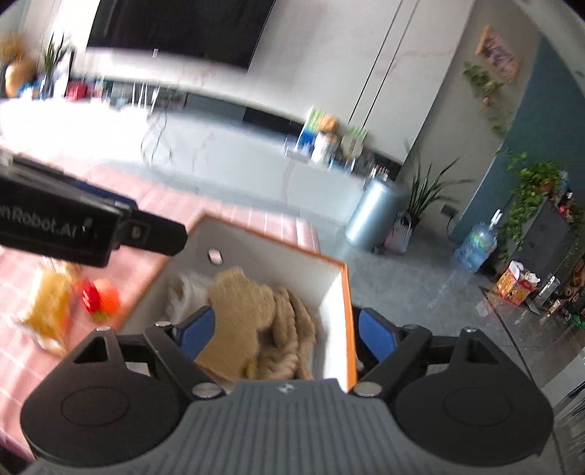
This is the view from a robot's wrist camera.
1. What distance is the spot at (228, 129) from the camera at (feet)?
Measured from the camera, the spot at (228, 129) is 4.9 ft away.
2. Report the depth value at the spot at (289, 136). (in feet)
The camera sees the spot at (289, 136) at a depth of 5.5 ft.
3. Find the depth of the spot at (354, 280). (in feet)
By my estimate, the spot at (354, 280) is 4.3 ft from the camera.
